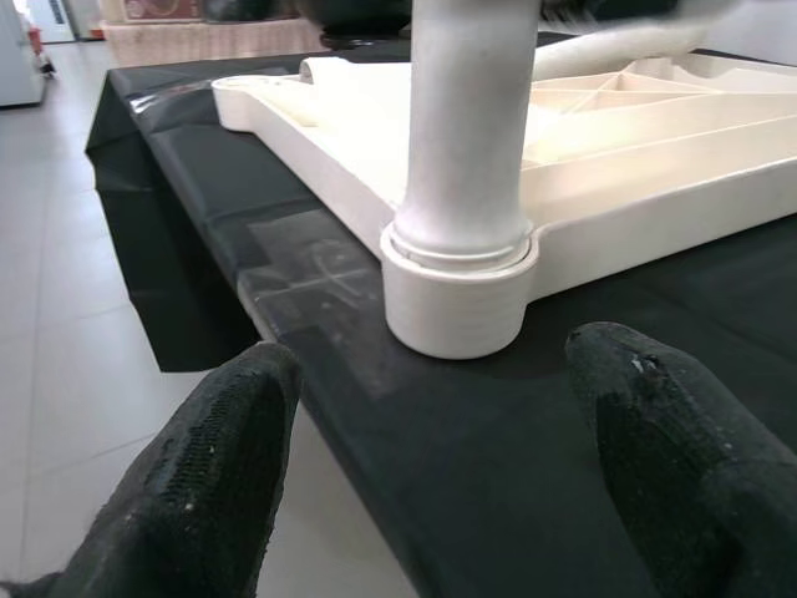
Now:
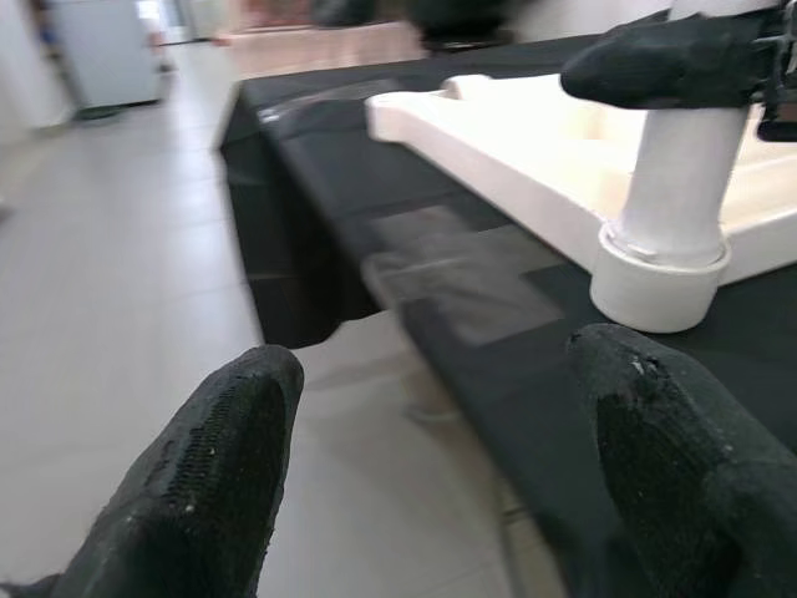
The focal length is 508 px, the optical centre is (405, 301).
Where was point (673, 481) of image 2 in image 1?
on the gripper
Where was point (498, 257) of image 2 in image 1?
hidden
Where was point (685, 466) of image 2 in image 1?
on the gripper
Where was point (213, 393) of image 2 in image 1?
on the gripper
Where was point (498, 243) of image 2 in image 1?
hidden
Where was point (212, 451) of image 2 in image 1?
on the gripper
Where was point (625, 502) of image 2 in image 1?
on the gripper
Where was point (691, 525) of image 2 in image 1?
on the gripper
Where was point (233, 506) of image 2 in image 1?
on the gripper
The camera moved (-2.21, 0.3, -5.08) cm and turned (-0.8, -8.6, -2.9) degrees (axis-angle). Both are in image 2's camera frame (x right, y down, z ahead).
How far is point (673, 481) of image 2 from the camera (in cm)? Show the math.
Same point in image 1: it moves with the camera, so can't triangulate
Depth by eye: about 6.7 cm
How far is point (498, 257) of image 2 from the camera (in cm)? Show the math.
Same point in image 1: hidden, so can't triangulate
Depth by eye: about 27.8 cm
